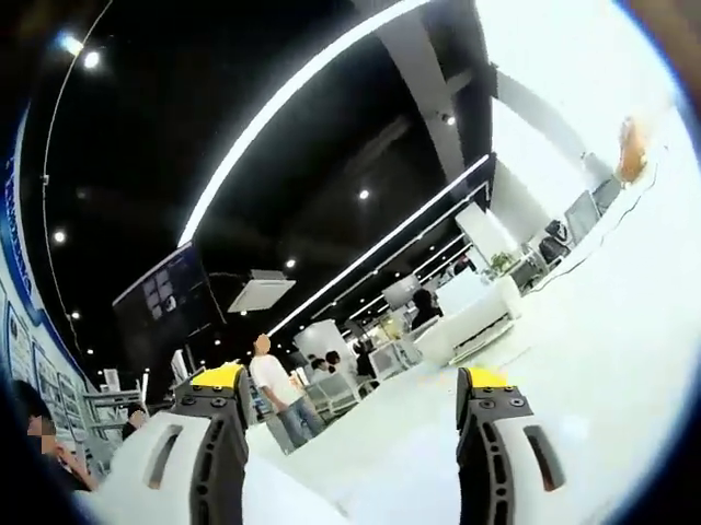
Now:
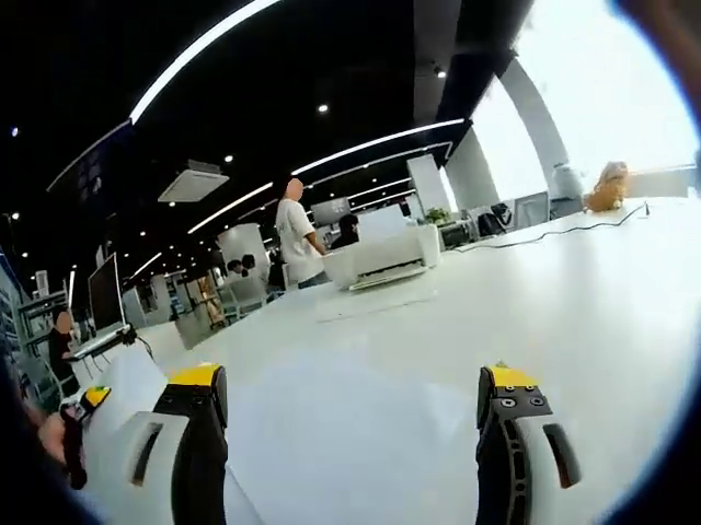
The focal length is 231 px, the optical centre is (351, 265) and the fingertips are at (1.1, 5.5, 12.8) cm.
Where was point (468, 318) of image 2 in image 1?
[566, 358]
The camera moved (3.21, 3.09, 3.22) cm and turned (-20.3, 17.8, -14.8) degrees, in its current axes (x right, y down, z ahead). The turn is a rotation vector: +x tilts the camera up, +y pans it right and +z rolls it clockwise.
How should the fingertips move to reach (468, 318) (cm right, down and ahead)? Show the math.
Match in image 1: (566, 358)
Lens distortion: too large to triangulate
Estimated depth ≈ 32.0 cm
Right of the camera ≈ 18.2 cm
Down from the camera ≈ 8.3 cm
From the fingertips = (right, down, depth) - fingertips = (18.2, 8.3, 32.0) - (1.1, 5.5, 12.8) = (17.1, 2.8, 19.2) cm
Would the fingertips close on that exact spot? no
